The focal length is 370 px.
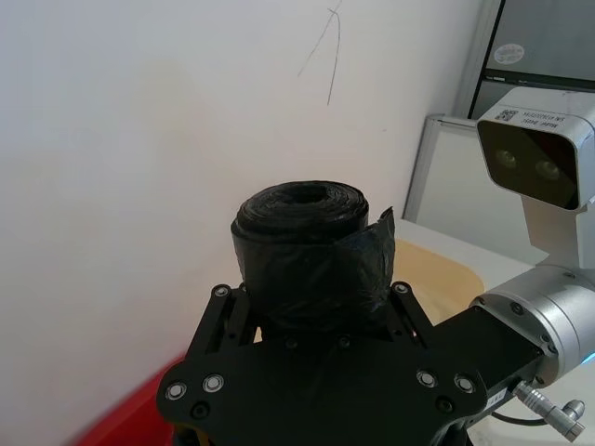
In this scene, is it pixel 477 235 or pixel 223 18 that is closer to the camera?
pixel 223 18

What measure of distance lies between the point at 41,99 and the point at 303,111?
272 millimetres

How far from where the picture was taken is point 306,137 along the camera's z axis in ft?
1.494

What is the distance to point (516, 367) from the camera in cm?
16.8

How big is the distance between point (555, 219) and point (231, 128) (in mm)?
272

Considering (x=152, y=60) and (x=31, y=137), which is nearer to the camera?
(x=31, y=137)

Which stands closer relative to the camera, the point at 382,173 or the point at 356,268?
the point at 356,268

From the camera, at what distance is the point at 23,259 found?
241 millimetres

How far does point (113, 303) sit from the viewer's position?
31.6 cm

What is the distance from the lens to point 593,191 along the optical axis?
0.140m

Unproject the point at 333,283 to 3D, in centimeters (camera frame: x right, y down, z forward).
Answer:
(1.2, 1.9, 11.9)

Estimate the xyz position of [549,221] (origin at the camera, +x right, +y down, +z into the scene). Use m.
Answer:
(0.122, -0.001, 0.174)

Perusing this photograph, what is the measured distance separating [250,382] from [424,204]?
2.820 feet

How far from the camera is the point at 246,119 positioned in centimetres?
35.8

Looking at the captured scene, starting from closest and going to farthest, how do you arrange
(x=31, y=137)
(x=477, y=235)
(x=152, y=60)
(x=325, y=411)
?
(x=325, y=411) → (x=31, y=137) → (x=152, y=60) → (x=477, y=235)

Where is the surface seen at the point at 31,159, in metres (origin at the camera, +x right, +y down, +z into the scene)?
(-0.162, -0.040, 0.221)

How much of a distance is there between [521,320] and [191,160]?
0.273 m

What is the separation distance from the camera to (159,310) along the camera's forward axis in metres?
0.368

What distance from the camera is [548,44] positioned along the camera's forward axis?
0.779 metres

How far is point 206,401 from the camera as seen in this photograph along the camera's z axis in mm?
105

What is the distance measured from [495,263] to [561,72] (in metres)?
0.441

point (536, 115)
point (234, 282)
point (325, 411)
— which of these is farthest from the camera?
point (234, 282)
